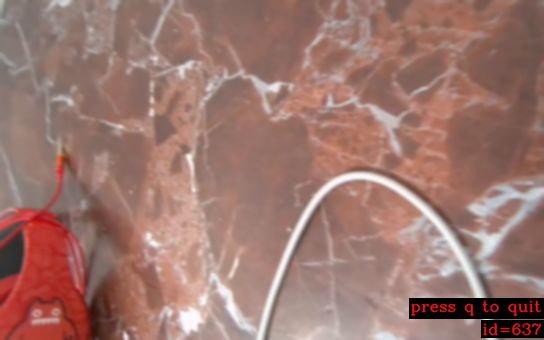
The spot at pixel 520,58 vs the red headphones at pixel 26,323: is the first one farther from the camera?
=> no
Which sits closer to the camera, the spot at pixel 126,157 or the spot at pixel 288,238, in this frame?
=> the spot at pixel 288,238
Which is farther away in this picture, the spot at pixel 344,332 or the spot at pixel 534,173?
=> the spot at pixel 344,332
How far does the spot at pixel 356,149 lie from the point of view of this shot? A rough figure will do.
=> ~194 millimetres
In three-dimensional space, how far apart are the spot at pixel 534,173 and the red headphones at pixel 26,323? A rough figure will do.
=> ~325 millimetres
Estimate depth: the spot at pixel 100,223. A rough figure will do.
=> ~361 millimetres
